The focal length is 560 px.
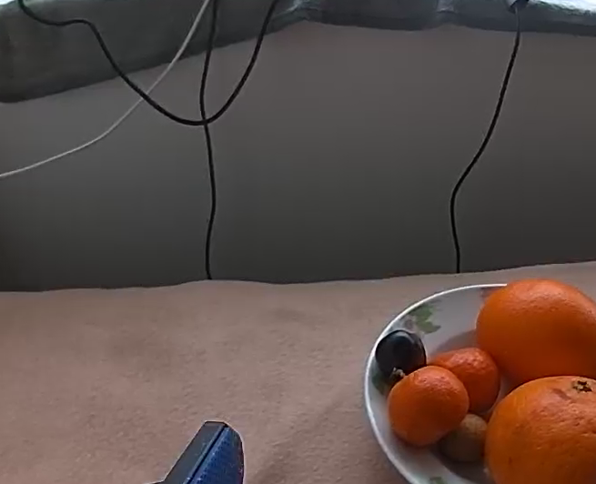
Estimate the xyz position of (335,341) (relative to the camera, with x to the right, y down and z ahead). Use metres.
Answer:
(0.022, 0.062, 0.344)

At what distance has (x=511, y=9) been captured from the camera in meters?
0.431

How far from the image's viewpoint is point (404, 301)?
14.85 inches

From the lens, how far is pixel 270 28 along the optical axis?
437 mm

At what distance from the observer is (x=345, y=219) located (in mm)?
529

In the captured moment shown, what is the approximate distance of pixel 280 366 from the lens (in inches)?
12.85

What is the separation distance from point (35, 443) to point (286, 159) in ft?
1.044

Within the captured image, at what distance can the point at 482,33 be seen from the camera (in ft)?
1.479

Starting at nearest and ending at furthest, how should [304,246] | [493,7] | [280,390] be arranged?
[280,390]
[493,7]
[304,246]

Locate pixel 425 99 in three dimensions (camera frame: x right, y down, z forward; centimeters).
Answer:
(10.9, -12.8, 47.7)

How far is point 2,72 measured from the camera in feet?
1.459

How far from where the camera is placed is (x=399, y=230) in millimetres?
538

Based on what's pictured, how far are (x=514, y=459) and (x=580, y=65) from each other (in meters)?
0.410

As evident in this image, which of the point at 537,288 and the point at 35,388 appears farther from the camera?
the point at 35,388

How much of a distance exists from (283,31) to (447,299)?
0.263 metres

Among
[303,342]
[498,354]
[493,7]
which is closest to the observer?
[498,354]

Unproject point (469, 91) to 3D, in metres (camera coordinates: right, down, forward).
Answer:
(0.149, -0.138, 0.475)

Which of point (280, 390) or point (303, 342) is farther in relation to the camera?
point (303, 342)

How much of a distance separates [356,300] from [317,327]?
0.132ft

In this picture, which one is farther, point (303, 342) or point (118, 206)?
point (118, 206)

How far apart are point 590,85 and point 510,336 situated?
33.5cm

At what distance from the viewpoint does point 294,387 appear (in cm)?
31.2

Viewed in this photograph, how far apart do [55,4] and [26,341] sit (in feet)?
0.925
